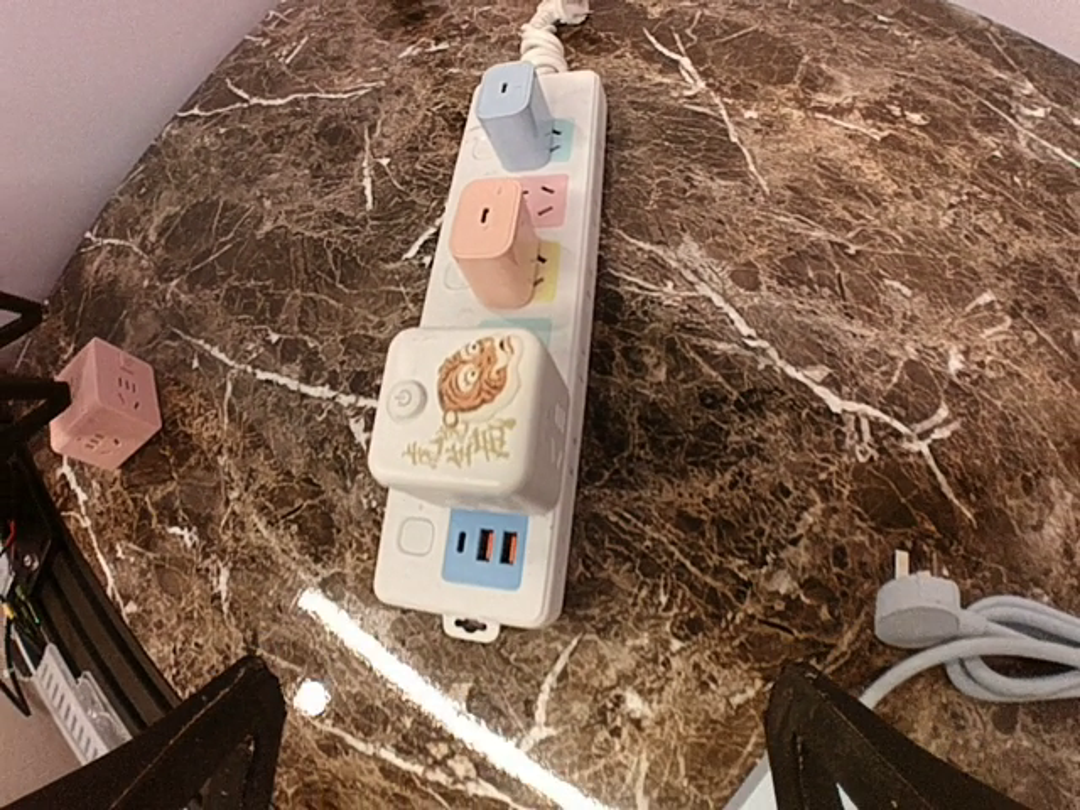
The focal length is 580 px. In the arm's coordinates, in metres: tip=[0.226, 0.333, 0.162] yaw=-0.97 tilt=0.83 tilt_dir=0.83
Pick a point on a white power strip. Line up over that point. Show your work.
White power strip: pixel (564, 186)
Spot straight below the gripper: (615, 647)
Error right in the image ≈ -0.009 m
Error up in the image ≈ 0.215 m
Image right, in the arm's axes = (cos(yaw), sin(yaw)) = (cos(-0.97), sin(-0.97)) = (0.565, -0.825)
Image up, in the arm's axes = (-sin(yaw), cos(yaw)) = (0.825, 0.565)
Move = error right * image right + error up * image up = -0.009 * (0.565, -0.825) + 0.215 * (0.825, 0.565) = (0.172, 0.129) m
Goal = tip + move = (0.226, 0.333) + (0.172, 0.129) = (0.398, 0.462) m
Length of the move = sqrt(0.172^2 + 0.129^2) = 0.215 m
Lined up to begin with (within 0.02 m)? 0.215 >= 0.02, so no
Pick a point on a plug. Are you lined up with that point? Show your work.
Plug: pixel (512, 108)
Spot straight below the gripper: (615, 647)
Error right in the image ≈ -0.026 m
Error up in the image ≈ 0.233 m
Image right, in the arm's axes = (cos(yaw), sin(yaw)) = (cos(-0.97), sin(-0.97)) = (0.565, -0.825)
Image up, in the arm's axes = (-sin(yaw), cos(yaw)) = (0.825, 0.565)
Move = error right * image right + error up * image up = -0.026 * (0.565, -0.825) + 0.233 * (0.825, 0.565) = (0.178, 0.153) m
Goal = tip + move = (0.226, 0.333) + (0.178, 0.153) = (0.404, 0.486) m
Length of the move = sqrt(0.178^2 + 0.153^2) = 0.235 m
Lined up (within 0.02 m)? 0.235 >= 0.02, so no
